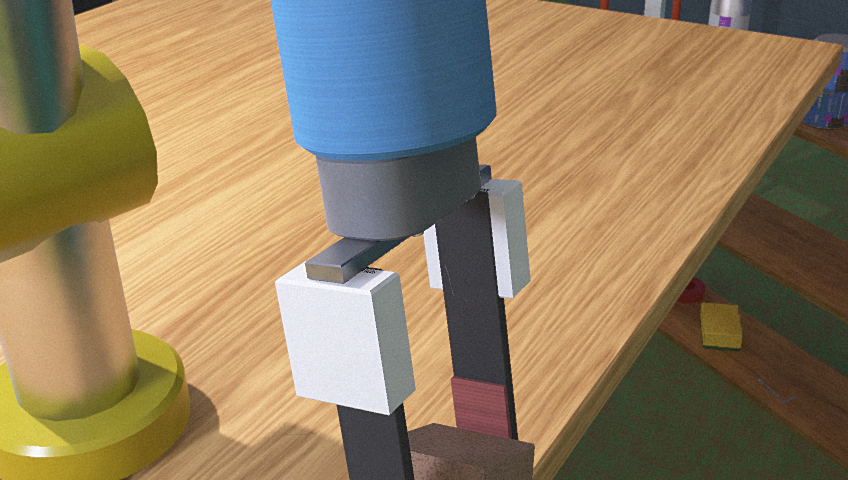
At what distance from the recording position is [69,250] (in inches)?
21.20

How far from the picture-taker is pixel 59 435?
57.4 centimetres

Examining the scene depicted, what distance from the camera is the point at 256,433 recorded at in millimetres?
625

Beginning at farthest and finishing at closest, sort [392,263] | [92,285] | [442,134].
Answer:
[392,263] > [92,285] > [442,134]

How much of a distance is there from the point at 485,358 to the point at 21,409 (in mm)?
343

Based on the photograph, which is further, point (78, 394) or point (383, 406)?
point (78, 394)

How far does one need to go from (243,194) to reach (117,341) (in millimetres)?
340

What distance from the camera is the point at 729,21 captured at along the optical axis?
4.999 ft

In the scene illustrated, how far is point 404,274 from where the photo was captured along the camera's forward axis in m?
0.78

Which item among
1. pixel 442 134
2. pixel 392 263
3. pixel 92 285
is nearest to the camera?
pixel 442 134

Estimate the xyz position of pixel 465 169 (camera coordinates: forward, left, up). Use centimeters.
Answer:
(32.6, -1.4, 2.3)

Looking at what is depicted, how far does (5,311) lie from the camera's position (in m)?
0.55

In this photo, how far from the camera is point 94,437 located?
22.52 inches

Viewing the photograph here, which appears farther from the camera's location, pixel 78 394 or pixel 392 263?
pixel 392 263

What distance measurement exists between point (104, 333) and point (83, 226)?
0.228ft

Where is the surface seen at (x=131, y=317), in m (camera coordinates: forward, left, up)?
(0.740, 0.216, -0.057)

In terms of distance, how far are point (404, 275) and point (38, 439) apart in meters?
0.31

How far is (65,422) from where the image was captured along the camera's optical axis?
23.00 inches

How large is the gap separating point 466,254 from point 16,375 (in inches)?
13.23

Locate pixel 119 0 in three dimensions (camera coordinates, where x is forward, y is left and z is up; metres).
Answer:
(1.456, 0.443, 0.349)

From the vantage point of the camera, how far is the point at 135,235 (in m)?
0.85

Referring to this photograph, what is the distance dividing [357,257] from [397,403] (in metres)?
0.05
